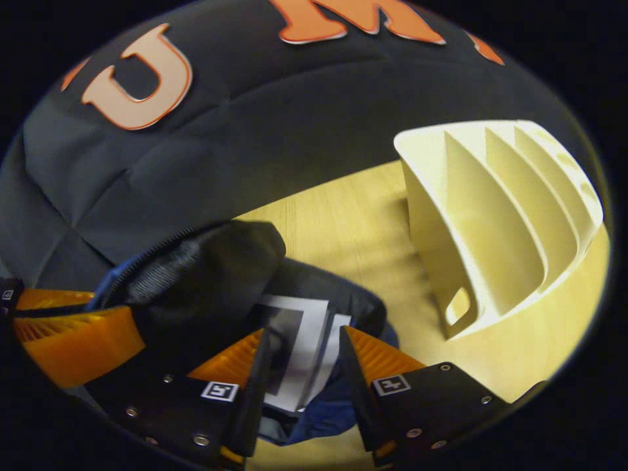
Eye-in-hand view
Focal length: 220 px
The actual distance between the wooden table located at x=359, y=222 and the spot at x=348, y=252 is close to 0.075 m.
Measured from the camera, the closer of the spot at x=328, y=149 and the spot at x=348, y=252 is the spot at x=348, y=252.
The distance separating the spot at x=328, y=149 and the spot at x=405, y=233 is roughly 0.263 m.
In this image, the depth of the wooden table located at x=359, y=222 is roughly 0.392 m.
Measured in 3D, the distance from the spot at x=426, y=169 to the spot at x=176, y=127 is 0.454 m.
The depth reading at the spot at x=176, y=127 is 0.304 m.
